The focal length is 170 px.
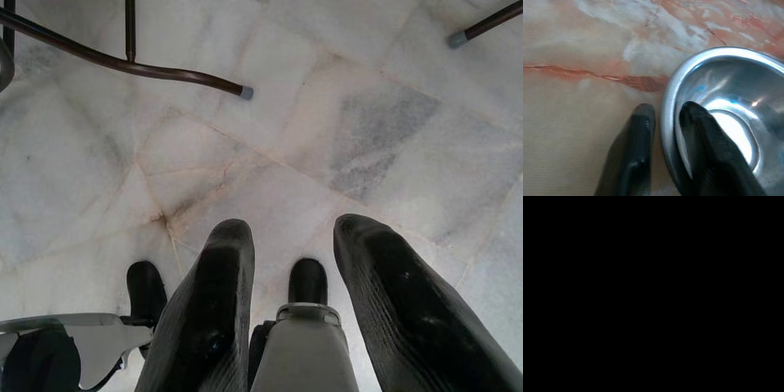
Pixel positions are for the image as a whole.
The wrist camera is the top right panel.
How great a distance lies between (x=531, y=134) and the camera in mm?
97

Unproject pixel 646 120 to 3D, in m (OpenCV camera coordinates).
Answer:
(-0.004, 0.010, 0.078)

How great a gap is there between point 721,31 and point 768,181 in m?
0.169

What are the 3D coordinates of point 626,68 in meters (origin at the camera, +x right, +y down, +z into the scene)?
(-0.024, -0.024, 0.140)

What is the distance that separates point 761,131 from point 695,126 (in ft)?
0.318

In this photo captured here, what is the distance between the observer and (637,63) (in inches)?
5.71

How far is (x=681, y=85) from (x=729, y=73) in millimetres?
49

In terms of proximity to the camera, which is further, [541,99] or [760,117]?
[760,117]

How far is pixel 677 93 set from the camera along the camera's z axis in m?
0.104

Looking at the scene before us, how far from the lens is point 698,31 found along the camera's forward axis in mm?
193

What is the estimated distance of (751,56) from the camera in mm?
122

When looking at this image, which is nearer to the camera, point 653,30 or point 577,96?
point 577,96

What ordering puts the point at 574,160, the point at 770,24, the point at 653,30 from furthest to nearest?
the point at 770,24 → the point at 653,30 → the point at 574,160

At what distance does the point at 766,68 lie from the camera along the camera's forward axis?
0.124 metres

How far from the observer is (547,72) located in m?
0.121

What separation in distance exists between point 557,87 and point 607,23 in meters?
0.083

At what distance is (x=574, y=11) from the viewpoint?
6.28 inches
